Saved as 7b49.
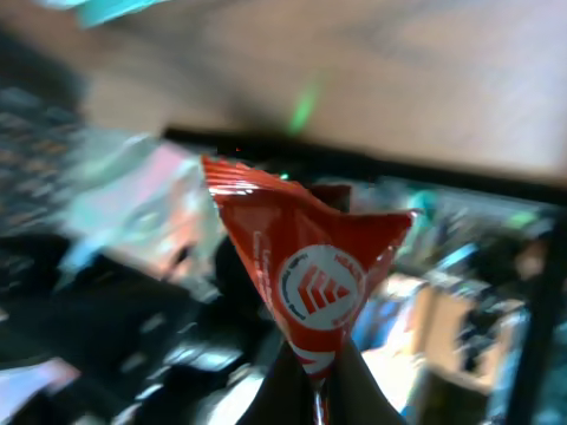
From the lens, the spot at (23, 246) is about 25.2 centimetres away.
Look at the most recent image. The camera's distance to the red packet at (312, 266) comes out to 7.0 centimetres.
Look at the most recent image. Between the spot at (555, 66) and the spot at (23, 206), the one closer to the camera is the spot at (555, 66).
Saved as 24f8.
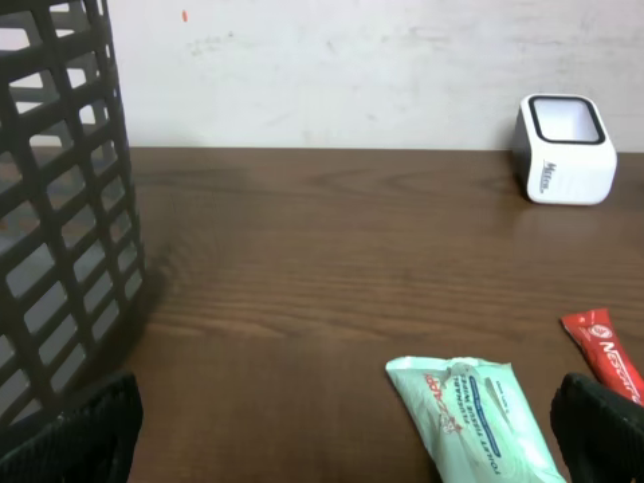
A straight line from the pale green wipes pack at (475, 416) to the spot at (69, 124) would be 25.1 centimetres long.
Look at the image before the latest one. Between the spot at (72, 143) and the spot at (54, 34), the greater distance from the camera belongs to the spot at (72, 143).
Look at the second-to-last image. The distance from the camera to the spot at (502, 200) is 27.8 centimetres.
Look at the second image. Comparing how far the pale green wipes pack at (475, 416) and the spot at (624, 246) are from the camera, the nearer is the pale green wipes pack at (475, 416).
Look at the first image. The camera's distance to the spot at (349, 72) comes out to 20.5 centimetres.
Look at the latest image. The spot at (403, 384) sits 26.3 centimetres from the camera.
